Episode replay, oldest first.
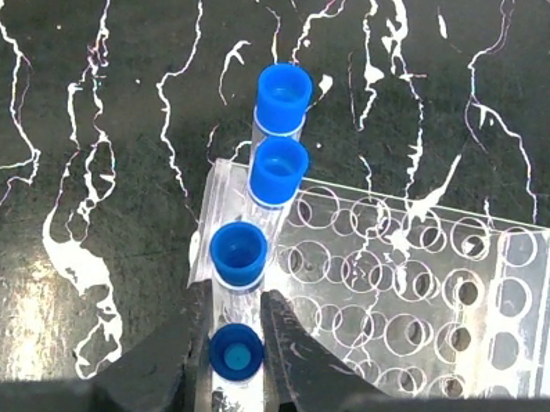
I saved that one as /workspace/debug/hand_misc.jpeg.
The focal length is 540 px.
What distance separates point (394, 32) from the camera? That's 234mm.
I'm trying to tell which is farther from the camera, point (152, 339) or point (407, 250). It would be point (407, 250).
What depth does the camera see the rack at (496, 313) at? Looks like 229mm.
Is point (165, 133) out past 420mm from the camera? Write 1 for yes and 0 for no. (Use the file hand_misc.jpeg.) 0
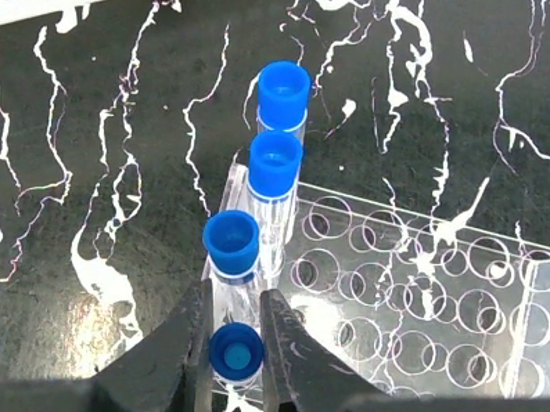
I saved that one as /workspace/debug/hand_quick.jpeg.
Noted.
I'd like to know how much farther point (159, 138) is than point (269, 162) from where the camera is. Looks like 84mm.
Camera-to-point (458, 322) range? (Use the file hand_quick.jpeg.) It's roughly 217mm from the lens.
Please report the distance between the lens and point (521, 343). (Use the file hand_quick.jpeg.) That's 217mm.
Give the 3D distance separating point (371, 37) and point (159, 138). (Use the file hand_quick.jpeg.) Somewhere around 100mm.
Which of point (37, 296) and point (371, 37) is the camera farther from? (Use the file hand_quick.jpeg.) I think point (371, 37).
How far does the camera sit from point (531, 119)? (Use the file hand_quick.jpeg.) It's about 236mm away.
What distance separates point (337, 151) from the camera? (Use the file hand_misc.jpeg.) Around 223mm.
